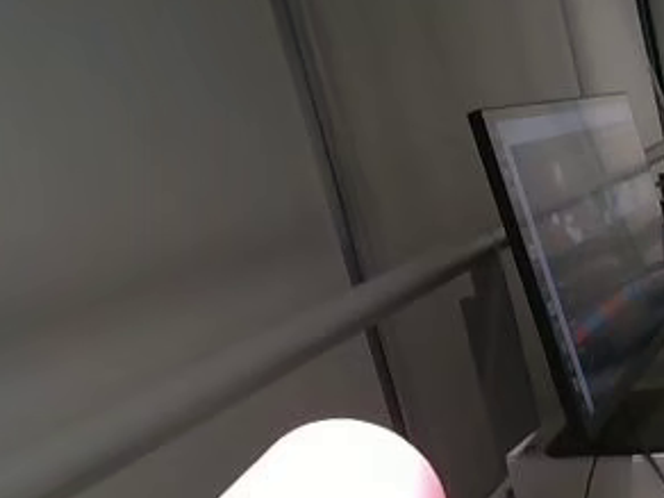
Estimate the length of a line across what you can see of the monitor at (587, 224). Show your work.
True size ≈ 36.8 cm
Edges: (548, 104), (638, 378)
Apparent size = sqrt((638 - 548)^2 + (378 - 104)^2) = 288 px
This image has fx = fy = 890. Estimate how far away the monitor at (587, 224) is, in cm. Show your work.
Depth = focal length * true size / apparent size = 890 * 36.8 / 288 = 113.7 cm
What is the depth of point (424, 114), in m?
1.60
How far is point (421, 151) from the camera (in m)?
1.58
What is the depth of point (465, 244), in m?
1.22
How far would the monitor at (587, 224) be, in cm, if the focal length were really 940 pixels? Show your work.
Depth = focal length * true size / apparent size = 940 * 36.8 / 288 = 120.1 cm
